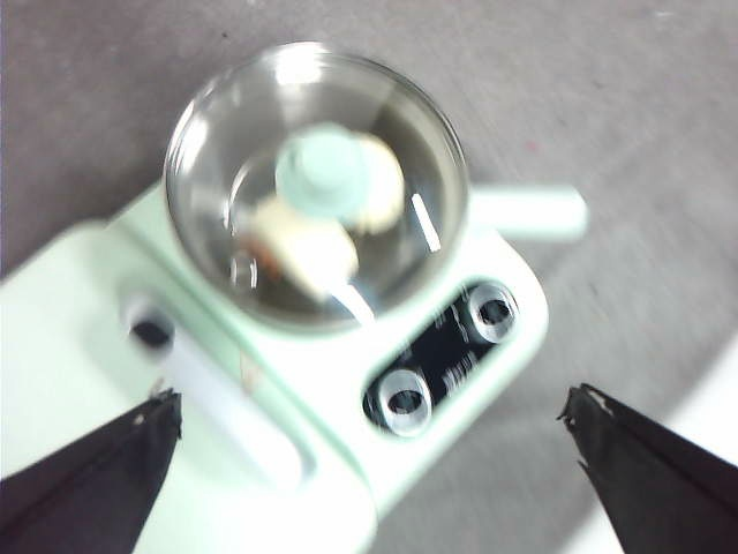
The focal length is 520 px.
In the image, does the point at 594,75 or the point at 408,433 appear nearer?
the point at 408,433

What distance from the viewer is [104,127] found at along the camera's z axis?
40.2cm

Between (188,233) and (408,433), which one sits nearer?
(188,233)

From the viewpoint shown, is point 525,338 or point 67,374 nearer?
point 67,374

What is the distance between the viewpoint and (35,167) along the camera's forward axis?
390 millimetres

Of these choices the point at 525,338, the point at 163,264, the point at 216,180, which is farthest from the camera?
the point at 525,338

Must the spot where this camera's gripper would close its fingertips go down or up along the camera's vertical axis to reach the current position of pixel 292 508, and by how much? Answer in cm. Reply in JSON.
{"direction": "down", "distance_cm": 10.1}

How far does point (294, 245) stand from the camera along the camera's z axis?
0.28m

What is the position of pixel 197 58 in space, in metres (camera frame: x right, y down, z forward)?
(-0.144, -0.176, 0.421)

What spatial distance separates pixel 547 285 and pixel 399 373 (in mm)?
167

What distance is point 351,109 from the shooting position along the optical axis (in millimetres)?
291

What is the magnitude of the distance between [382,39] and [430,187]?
0.724 feet

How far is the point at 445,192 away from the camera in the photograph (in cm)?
28.6

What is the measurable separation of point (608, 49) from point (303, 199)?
0.38 m

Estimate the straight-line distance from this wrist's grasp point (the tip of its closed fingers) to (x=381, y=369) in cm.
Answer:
22.4

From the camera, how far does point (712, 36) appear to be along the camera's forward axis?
19.59 inches

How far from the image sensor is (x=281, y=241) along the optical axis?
27.6 cm

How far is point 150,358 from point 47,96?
0.26m

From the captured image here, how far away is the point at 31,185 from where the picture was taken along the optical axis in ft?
1.27

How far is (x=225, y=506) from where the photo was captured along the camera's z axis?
0.964 ft

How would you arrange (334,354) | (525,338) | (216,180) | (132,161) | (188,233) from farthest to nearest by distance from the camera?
1. (132,161)
2. (525,338)
3. (334,354)
4. (216,180)
5. (188,233)

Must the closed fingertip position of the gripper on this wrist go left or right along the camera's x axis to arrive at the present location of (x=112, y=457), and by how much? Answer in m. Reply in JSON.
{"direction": "left", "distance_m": 0.049}

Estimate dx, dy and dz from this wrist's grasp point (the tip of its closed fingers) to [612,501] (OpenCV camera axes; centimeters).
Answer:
(4.5, 1.4, -2.0)

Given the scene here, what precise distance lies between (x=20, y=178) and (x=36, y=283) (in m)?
0.14

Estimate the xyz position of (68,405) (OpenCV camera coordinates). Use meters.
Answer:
(-0.170, 0.070, 0.290)

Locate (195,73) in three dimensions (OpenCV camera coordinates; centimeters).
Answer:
(-14.5, -16.3, 41.9)

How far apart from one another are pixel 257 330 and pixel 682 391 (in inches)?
13.88
